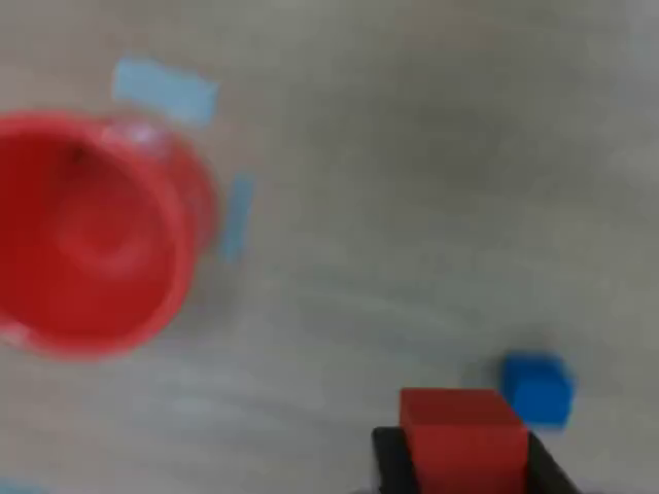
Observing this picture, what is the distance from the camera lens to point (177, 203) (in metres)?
0.217

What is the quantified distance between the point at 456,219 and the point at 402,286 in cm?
4.1

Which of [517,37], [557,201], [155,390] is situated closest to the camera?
[517,37]

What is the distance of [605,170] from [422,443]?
189 mm

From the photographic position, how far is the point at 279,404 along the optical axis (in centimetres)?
32.4

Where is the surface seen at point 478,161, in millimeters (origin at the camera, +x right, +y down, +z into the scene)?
(65, -38, 275)

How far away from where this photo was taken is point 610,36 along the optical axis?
25.6 centimetres

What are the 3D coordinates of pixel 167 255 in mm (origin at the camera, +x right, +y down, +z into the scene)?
(-75, 3, 292)

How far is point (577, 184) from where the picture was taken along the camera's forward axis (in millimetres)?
276

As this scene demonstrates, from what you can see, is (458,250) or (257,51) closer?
(257,51)

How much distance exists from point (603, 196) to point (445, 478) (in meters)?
0.188

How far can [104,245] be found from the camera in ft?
0.968

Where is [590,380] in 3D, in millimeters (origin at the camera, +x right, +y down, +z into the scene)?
(126, 63, 306)

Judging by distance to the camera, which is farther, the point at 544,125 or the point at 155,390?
the point at 155,390

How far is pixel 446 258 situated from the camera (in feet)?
0.954

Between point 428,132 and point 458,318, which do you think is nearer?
point 428,132

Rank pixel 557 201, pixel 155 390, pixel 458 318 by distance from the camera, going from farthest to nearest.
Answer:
pixel 155 390 → pixel 458 318 → pixel 557 201

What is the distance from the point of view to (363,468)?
1.092 feet

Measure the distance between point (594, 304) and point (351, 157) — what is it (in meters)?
0.131

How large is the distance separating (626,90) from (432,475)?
200mm

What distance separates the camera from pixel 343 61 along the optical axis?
0.266 metres

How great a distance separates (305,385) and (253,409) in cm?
3.1

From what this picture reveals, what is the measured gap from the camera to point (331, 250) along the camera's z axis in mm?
294
